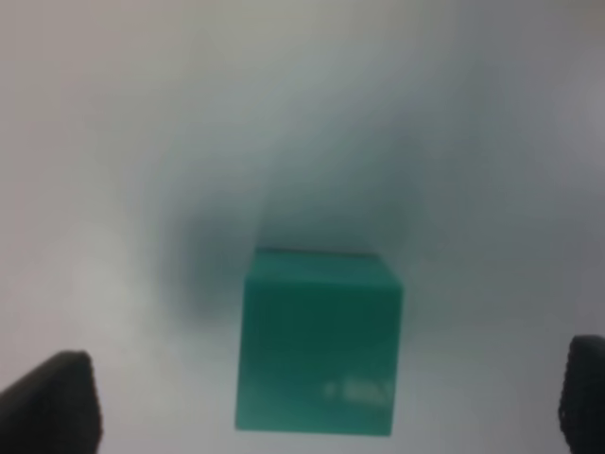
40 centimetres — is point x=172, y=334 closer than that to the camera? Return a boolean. True
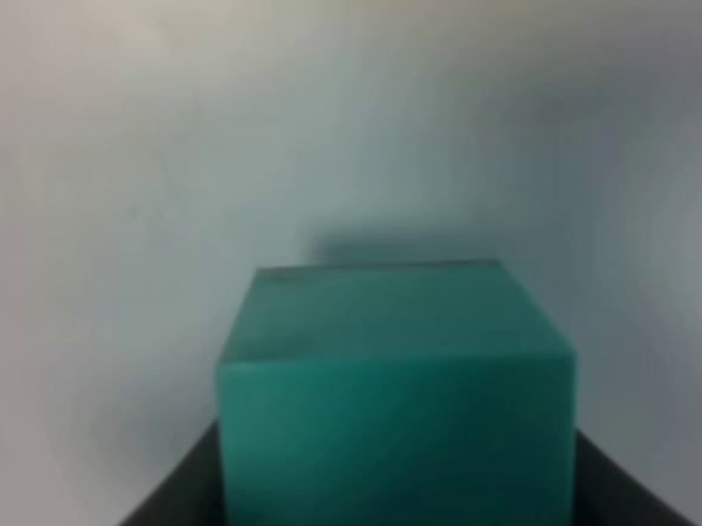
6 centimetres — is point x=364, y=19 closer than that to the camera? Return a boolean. False
